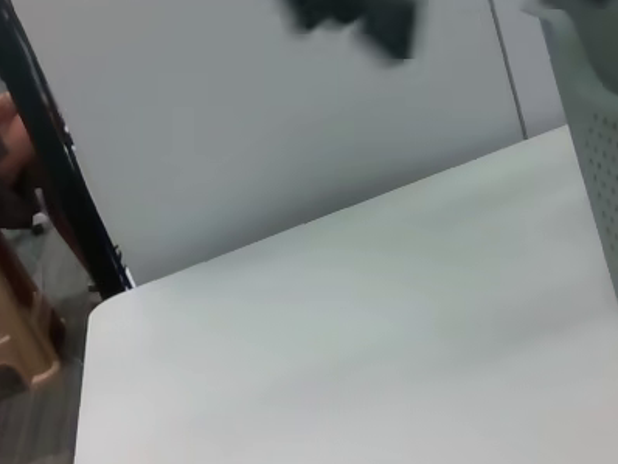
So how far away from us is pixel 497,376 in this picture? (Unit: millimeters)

~541 mm.

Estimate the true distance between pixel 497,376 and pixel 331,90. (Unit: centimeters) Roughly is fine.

~37 cm.

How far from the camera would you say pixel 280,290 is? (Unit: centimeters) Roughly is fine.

~74 cm.

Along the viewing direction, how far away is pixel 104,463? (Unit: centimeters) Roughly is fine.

~60 cm.

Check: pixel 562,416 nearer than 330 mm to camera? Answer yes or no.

No.

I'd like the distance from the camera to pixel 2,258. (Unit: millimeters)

~2543 mm.

